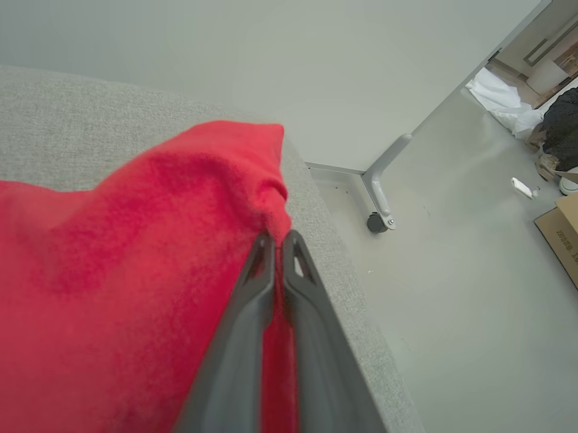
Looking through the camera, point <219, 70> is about 57.1 centimeters away.
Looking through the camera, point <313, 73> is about 60.0 centimeters away.
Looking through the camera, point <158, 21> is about 46.5 centimeters away.
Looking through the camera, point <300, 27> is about 50.9 centimeters away.
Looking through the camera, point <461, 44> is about 62.7 centimeters away.
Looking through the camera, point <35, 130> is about 18.7 centimeters away.
